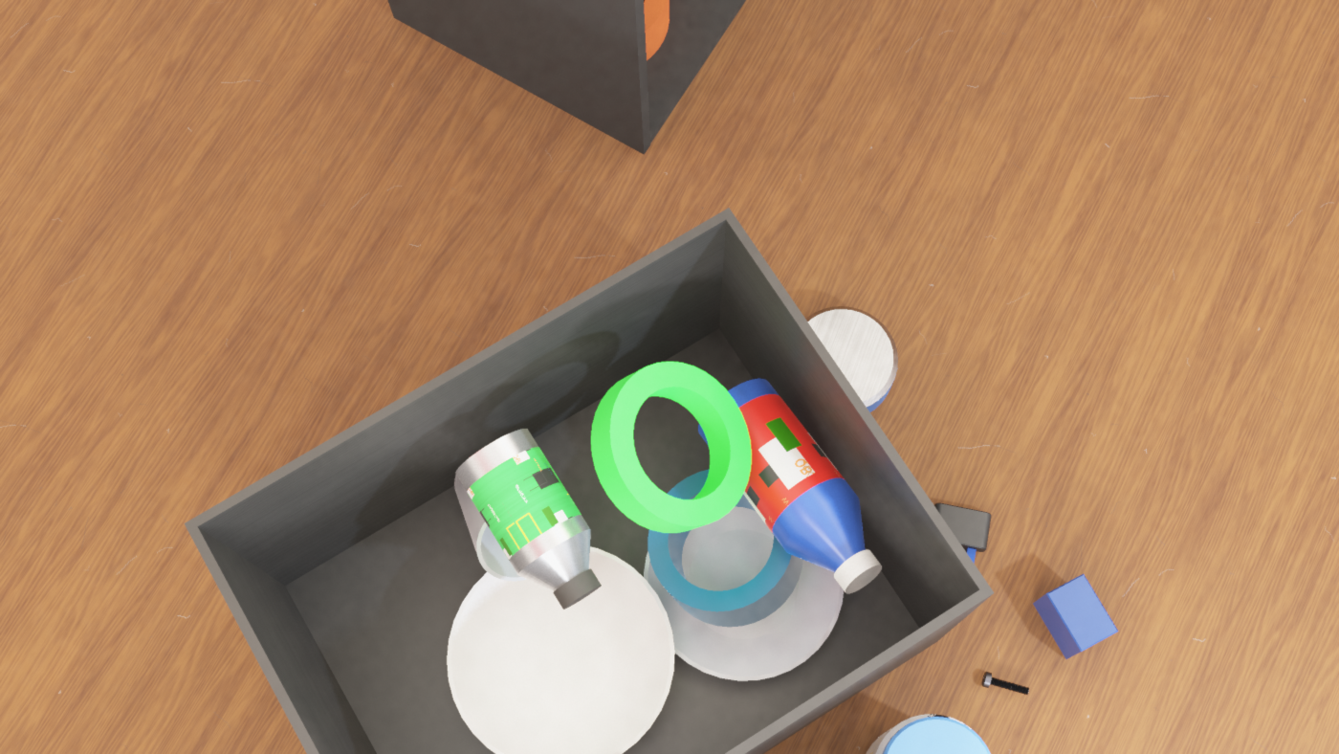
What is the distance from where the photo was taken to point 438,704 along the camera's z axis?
1.125 meters

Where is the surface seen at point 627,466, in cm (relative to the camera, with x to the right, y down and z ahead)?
(-2.6, 5.7, 96.9)

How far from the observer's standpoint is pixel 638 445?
1.183 m

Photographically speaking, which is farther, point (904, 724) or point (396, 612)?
point (396, 612)

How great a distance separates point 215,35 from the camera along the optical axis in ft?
4.257

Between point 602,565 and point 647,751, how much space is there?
5.47 inches

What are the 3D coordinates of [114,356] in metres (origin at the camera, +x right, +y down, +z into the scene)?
(-0.440, -0.016, 1.212)

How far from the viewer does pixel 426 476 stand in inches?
43.98

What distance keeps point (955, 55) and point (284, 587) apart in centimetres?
69.5

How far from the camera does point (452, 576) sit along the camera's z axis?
1154mm

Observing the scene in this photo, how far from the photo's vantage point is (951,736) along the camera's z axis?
3.332ft

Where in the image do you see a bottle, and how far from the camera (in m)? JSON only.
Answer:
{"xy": [532, 516], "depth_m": 0.994}

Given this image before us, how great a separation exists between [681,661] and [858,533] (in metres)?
0.196

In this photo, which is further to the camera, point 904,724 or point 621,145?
point 621,145

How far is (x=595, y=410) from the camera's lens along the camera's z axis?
1.192m

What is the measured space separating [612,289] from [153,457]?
42.7 centimetres

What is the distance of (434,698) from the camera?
44.36 inches
